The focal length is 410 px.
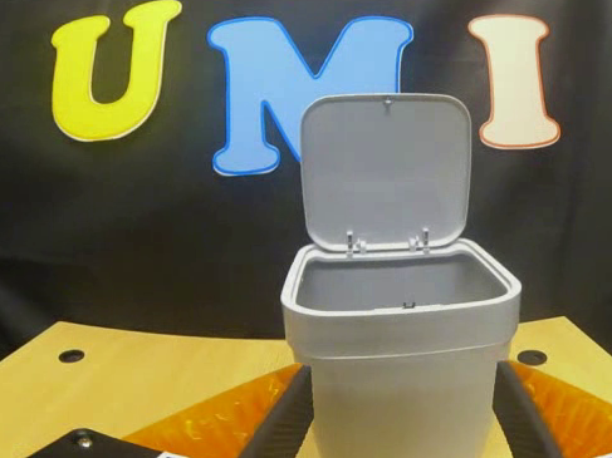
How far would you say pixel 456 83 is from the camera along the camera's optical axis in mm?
609

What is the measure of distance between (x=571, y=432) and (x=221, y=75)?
694 mm

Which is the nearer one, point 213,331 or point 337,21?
point 337,21

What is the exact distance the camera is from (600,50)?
560 mm

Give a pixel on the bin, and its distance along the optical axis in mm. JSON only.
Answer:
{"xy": [401, 368], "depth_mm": 288}

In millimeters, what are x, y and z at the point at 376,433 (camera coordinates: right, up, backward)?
(51, -214, -320)

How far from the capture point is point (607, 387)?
448 millimetres

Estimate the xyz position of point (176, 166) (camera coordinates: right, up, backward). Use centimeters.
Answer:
(-23.3, 11.8, -67.3)

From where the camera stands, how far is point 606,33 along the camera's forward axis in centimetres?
54.4

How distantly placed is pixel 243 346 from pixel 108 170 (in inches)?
17.39

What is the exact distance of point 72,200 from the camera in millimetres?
703

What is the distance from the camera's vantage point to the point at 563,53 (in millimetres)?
574

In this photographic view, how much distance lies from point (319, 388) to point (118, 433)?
1.217 ft

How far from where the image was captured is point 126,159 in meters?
0.677

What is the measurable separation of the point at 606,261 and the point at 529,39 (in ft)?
1.783

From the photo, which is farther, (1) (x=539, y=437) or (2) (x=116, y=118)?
(2) (x=116, y=118)

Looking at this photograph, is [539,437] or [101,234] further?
[101,234]

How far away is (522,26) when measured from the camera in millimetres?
570
